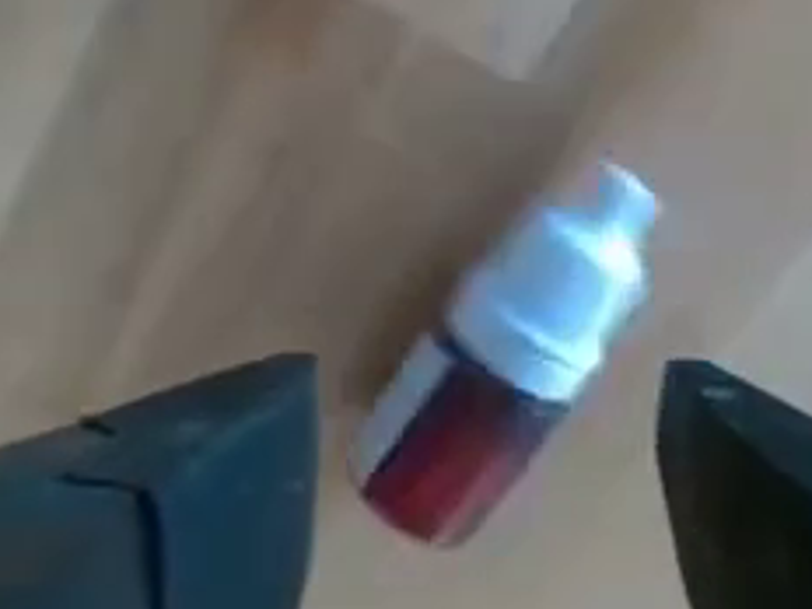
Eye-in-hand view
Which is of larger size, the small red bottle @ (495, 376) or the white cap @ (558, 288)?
The small red bottle.
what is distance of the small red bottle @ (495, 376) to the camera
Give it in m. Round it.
~0.13 m.
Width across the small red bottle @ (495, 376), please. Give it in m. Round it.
~0.02 m.
